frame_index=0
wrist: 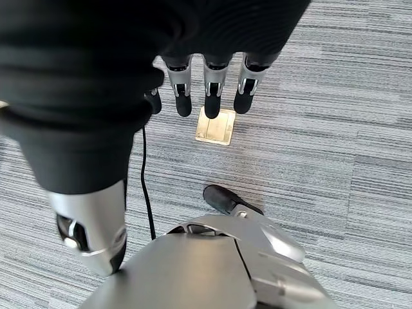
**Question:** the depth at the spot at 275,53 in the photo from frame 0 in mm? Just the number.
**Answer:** 104

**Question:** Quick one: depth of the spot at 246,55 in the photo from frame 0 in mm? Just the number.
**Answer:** 132

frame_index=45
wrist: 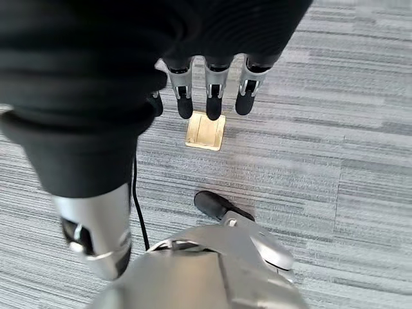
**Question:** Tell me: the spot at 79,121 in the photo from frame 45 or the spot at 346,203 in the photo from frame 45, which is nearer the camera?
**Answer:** spot at 79,121 in the photo from frame 45

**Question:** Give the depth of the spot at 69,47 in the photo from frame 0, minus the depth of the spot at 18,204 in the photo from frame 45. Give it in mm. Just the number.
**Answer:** -620

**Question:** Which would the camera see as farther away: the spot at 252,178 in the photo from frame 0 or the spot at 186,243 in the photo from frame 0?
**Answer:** spot at 252,178 in the photo from frame 0

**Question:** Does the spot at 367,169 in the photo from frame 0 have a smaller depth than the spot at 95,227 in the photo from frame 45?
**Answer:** No

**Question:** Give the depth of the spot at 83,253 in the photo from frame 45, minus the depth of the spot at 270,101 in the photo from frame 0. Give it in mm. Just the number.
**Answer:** -510

